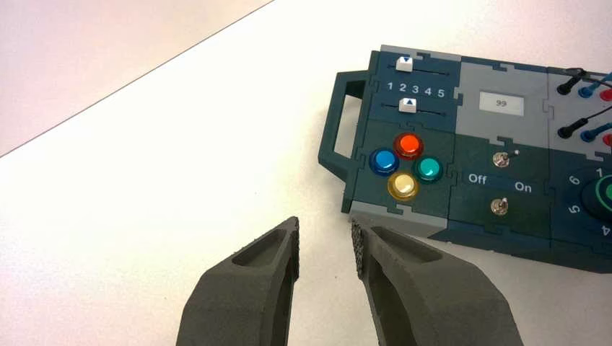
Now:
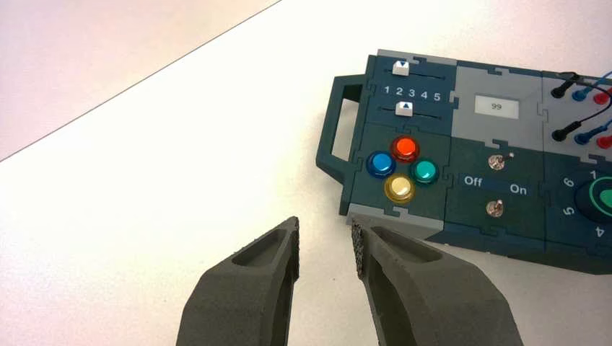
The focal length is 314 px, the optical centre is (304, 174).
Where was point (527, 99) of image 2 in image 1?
[532, 96]
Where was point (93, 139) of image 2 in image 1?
[93, 135]
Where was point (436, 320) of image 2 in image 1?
on the gripper
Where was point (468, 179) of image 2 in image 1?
[472, 176]
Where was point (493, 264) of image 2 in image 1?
[496, 263]
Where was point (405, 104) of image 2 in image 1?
[409, 101]
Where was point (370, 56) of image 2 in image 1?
[373, 52]
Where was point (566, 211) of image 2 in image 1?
[572, 209]
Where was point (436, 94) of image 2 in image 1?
[440, 90]
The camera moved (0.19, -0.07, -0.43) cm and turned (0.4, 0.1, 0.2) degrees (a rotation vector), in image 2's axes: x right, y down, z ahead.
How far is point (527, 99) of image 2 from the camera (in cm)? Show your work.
Match in image 1: (532, 96)
Lens distortion: small
Without the rotation = (532, 96) rotated by (-0.4, -0.1, -0.2) degrees = (531, 98)
Disparity in x = 531 − 527 = 4 px, too small to triangulate
Estimated depth ≈ 36.8 cm
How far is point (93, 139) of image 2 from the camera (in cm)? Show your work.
Match in image 1: (93, 135)
Lens distortion: small
Without the rotation = (93, 135) rotated by (-0.4, -0.1, -0.2) degrees = (92, 138)
Disparity in x = 92 − 93 = -1 px, too small to triangulate
Estimated depth ≈ 49.9 cm
